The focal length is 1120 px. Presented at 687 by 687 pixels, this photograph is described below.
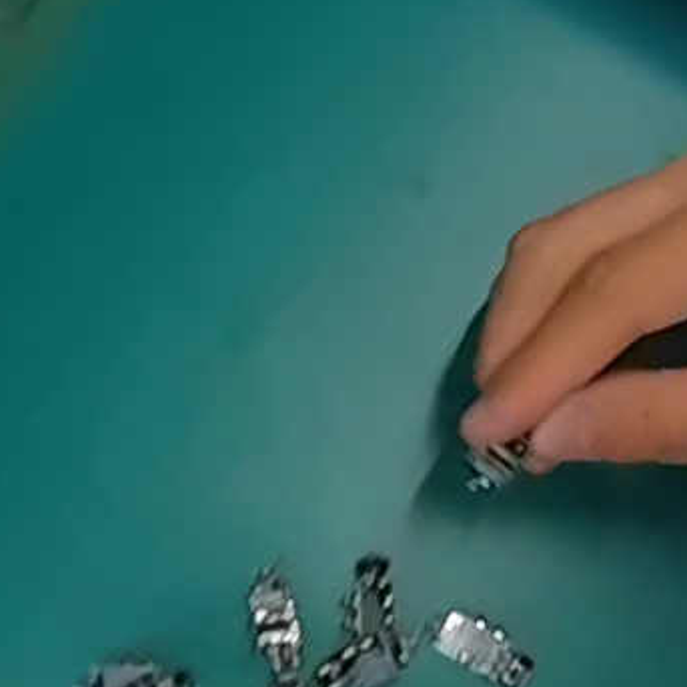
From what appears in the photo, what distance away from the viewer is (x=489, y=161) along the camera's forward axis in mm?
394

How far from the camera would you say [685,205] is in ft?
0.814

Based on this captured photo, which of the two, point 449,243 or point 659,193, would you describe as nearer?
point 659,193

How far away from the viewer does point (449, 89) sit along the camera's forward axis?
38.9 centimetres

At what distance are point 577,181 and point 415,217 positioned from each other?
5.8 centimetres

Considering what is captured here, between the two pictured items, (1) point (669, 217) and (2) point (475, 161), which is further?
(2) point (475, 161)

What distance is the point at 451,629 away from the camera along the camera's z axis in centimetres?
28.3

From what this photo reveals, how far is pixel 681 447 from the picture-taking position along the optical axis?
25.6 cm

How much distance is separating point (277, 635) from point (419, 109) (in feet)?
0.641

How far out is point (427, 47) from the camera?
38.6 centimetres

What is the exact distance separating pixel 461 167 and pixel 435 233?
2.5 cm

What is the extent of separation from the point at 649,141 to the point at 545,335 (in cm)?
15.5

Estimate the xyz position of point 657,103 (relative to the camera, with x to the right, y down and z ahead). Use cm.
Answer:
(10.7, -8.2, 37.7)

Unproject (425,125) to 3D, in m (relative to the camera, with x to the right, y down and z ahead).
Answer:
(0.029, -0.077, 0.393)

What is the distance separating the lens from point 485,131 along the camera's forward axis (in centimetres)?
39.2

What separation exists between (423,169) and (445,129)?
0.016m

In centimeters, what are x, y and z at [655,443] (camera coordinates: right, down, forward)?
(7.0, 2.2, 25.6)

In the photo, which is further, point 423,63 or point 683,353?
point 423,63

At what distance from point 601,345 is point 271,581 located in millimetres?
101

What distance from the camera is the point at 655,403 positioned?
25.4cm

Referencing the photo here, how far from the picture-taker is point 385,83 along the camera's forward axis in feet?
1.279
